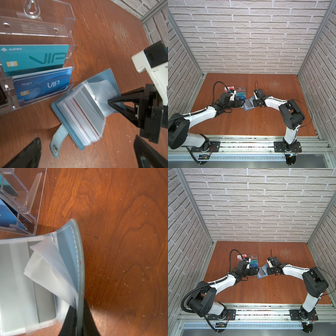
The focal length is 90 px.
**To center the gripper's aim on the credit cards at pixel x=43, y=86, which vertical direction in the camera picture? Answer in a sentence.**
Go up to aim at the credit cards at pixel x=43, y=86.

**How far to the side of the end effector does the credit cards at pixel x=43, y=86 lie? Tell me briefly.**
Probably 7.0 centimetres left.

**Would the credit cards at pixel x=43, y=86 remain out ahead of the end effector after it moves 4 centimetres forward? (Y/N)**
Y

